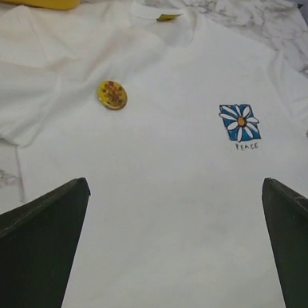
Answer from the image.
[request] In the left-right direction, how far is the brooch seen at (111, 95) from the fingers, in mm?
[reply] left: 97
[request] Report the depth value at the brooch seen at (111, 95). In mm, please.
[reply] 431
